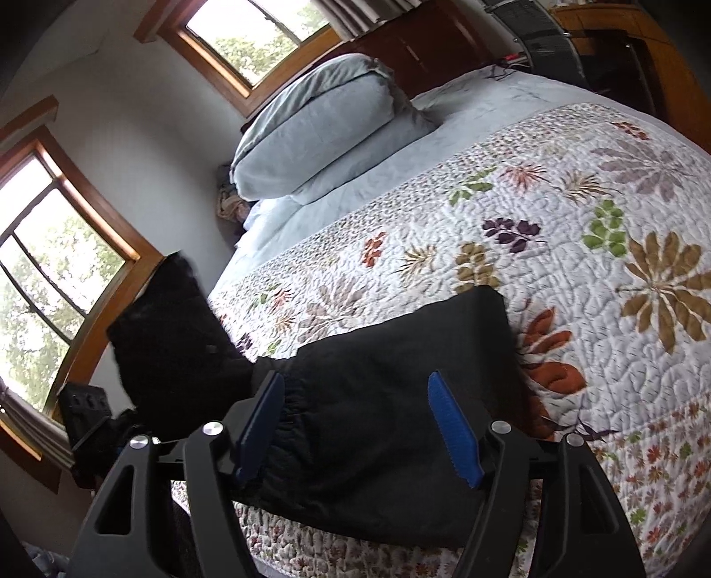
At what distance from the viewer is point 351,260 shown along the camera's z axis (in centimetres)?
58.8

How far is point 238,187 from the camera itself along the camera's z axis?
1.00m

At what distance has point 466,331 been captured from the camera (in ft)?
0.70

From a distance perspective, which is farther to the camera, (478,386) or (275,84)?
(275,84)

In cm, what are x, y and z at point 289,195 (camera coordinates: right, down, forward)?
(-29.3, -47.2, 113.0)

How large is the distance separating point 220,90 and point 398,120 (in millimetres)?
1847

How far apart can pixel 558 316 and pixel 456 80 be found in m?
1.65

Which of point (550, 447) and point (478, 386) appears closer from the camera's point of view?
point (550, 447)

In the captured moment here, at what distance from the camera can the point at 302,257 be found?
0.78 meters

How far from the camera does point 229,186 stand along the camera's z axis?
2.02 meters

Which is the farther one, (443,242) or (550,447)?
(443,242)

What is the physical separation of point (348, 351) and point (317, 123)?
87.0 cm

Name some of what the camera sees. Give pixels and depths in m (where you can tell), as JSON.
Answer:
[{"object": "window", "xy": [58, 276]}, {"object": "garment", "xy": [391, 391], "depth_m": 0.226}]

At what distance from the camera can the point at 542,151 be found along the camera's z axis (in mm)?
355

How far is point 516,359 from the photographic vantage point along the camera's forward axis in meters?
0.21

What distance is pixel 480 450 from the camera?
0.218 ft

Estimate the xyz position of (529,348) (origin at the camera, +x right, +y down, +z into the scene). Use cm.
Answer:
(16.7, 4.5, 22.2)

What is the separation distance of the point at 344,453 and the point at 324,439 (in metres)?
0.03
